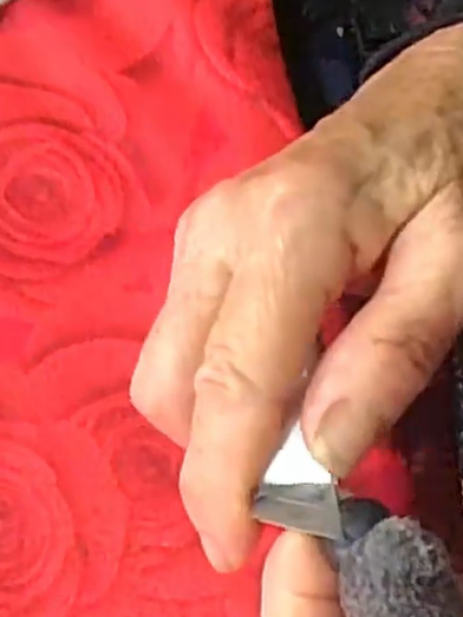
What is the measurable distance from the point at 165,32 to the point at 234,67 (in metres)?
0.03

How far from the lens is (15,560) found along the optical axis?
0.24 metres

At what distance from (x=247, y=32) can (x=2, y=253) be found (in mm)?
120

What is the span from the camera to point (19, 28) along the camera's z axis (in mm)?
285

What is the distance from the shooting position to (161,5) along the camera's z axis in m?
0.29

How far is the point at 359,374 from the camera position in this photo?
168 millimetres

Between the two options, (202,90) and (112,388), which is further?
(202,90)

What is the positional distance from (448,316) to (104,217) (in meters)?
0.14

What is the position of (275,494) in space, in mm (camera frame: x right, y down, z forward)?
(9, 39, 167)

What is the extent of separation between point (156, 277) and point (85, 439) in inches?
2.32

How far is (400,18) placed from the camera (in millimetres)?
695

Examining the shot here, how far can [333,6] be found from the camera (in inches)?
26.83

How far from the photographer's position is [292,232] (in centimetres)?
16.6

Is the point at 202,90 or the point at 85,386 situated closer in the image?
the point at 85,386

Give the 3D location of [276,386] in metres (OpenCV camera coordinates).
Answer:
(0.009, 0.016, 0.164)

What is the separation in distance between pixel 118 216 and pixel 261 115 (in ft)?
0.21

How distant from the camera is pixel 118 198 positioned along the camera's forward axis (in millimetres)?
270

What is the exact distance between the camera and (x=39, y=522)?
0.24 metres

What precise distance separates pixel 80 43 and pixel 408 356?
181 millimetres

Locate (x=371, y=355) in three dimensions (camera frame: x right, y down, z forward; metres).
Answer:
(0.029, 0.010, 0.168)
